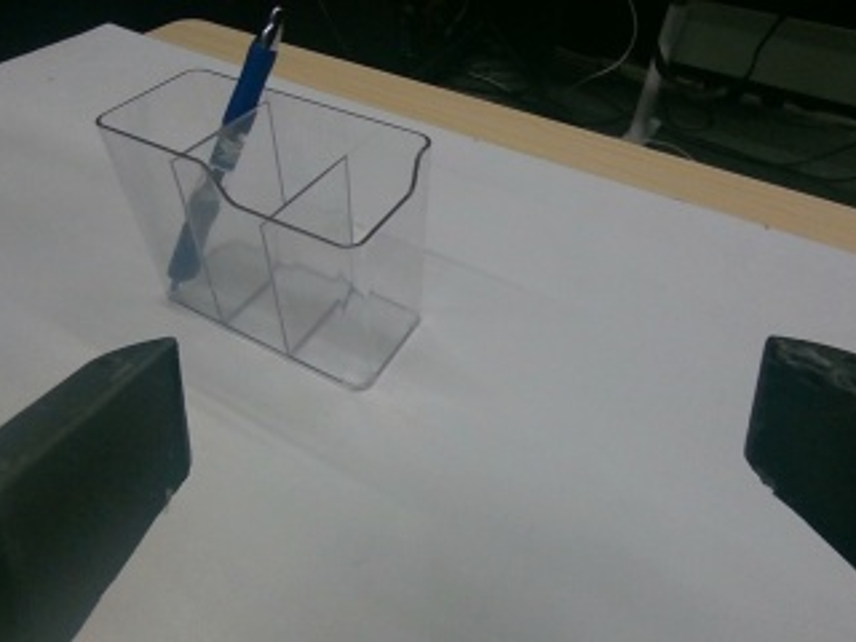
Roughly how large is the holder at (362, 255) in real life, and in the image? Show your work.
Real span ≈ 13.4 cm
Opposite edges: (122, 181), (422, 271)
Span in pixels = √((422 − 122)² + (271 − 181)²) = 313 px
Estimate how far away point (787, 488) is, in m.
0.077
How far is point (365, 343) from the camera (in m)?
0.245
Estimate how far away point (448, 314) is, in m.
0.304
